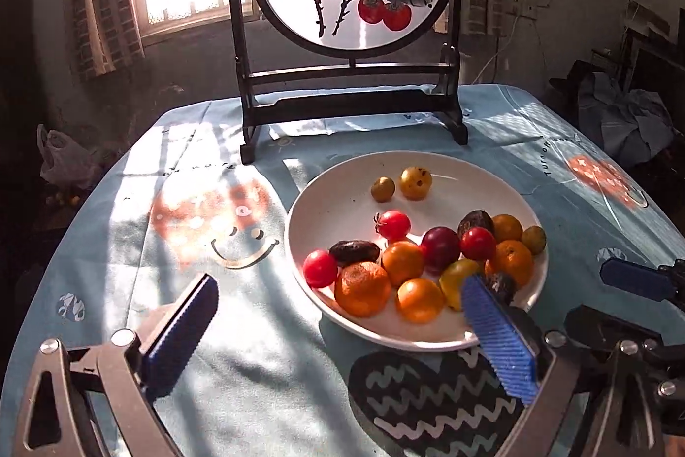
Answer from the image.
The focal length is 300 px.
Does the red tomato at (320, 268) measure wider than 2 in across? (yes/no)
no
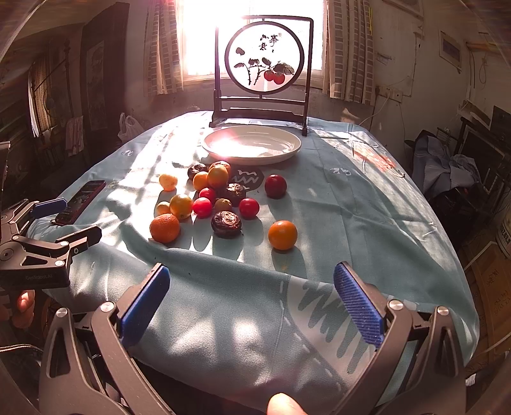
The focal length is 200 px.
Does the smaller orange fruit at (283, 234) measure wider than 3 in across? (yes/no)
no
